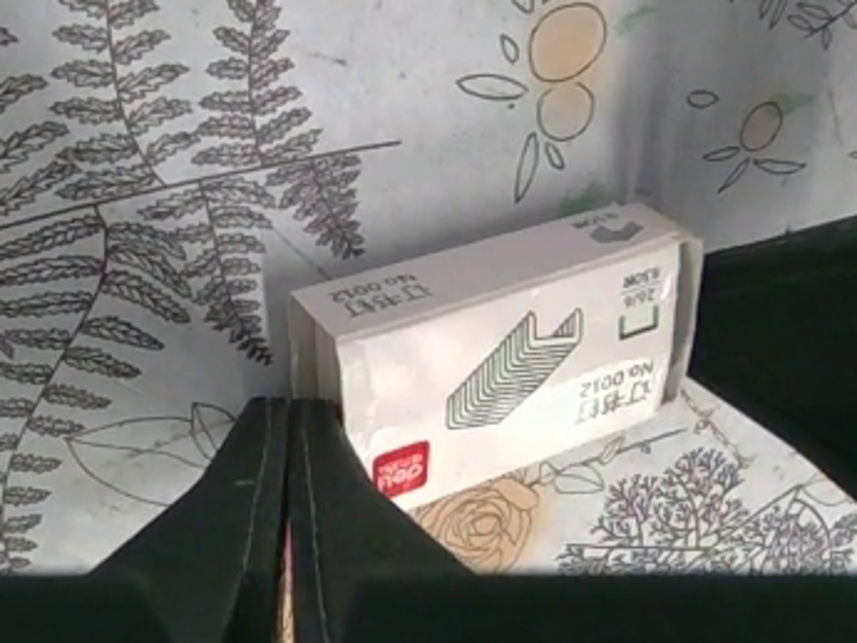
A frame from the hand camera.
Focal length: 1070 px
the small white box span across	1.3 inches
